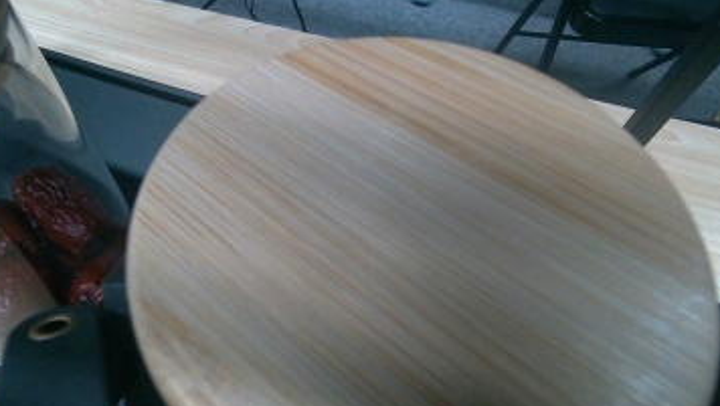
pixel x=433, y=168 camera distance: 7 centimetres
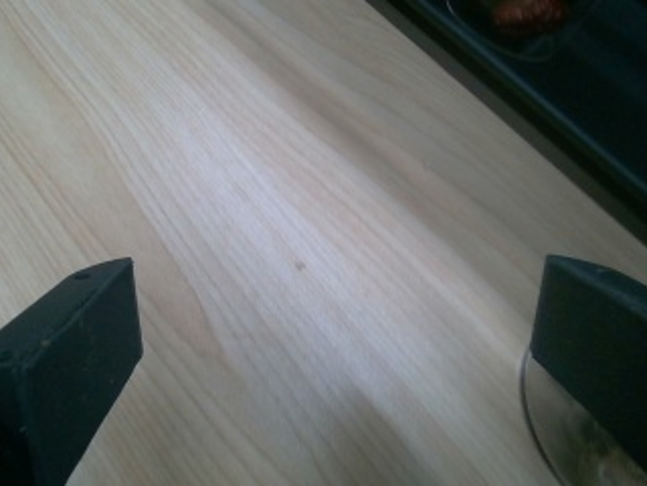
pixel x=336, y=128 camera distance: 17 centimetres
